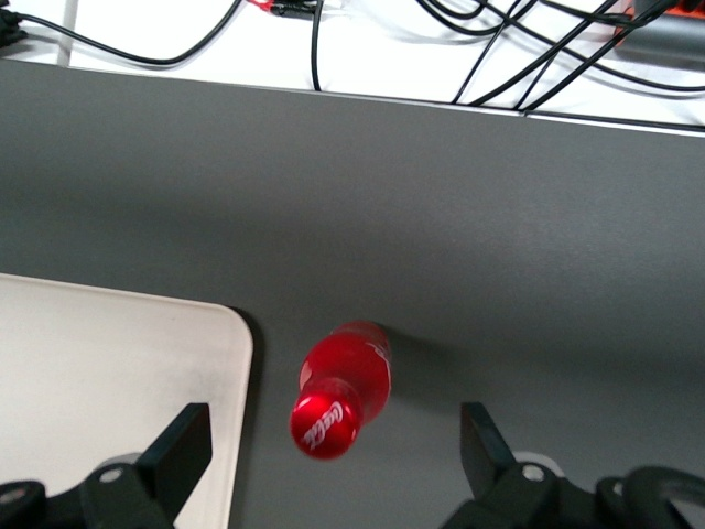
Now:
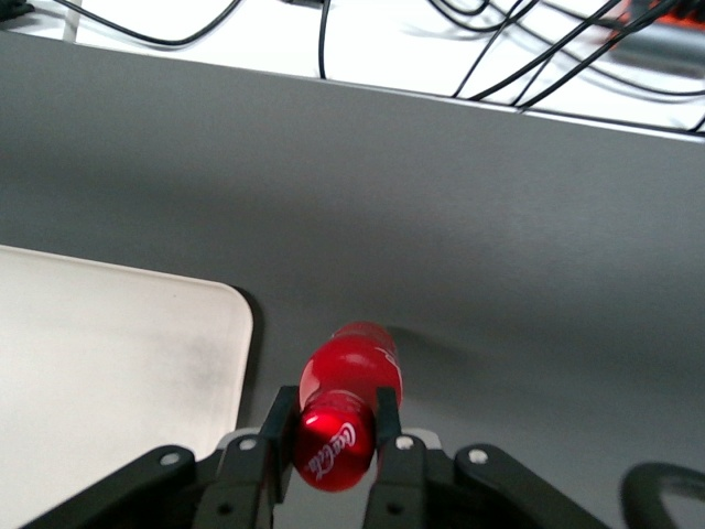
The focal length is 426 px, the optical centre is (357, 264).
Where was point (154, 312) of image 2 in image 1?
[153, 336]
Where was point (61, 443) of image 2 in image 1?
[62, 473]
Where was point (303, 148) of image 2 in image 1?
[299, 162]
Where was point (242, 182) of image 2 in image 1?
[238, 200]
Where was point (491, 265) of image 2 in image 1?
[499, 276]
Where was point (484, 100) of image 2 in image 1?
[485, 105]
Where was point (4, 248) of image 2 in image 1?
[3, 276]
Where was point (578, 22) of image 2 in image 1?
[580, 19]
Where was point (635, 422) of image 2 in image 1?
[660, 439]
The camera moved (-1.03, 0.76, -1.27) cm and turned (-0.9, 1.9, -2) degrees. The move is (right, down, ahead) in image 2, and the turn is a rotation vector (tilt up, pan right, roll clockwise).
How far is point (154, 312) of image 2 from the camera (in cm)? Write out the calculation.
Match in image 1: (153, 336)
Lens distortion: small
With the camera's turn undone = (153, 336) rotated by (0.9, -1.9, 2) degrees = (134, 323)
Shift in x = 134 - 154 = -20 px
Pixels from centre = 134 - 357 = -223 px
Depth = (focal length × move right - pixels from centre × move ahead) / shift = (426 × (-1.03) - (-223) × (-1.27)) / (-20) = (-438.78 - 283.21) / (-20) = -721.99 / (-20) = 36.1 cm
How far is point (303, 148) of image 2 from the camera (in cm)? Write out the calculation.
Match in image 1: (299, 162)
Lens distortion: small
With the camera's turn undone = (299, 162) rotated by (0.9, -1.9, 2) degrees = (288, 152)
Shift in x = 288 - 303 = -15 px
Pixels from centre = 288 - 357 = -69 px
Depth = (focal length × move right - pixels from centre × move ahead) / shift = (426 × (-1.03) - (-69) × (-1.27)) / (-15) = (-438.78 - 87.63) / (-15) = -526.41 / (-15) = 35.1 cm
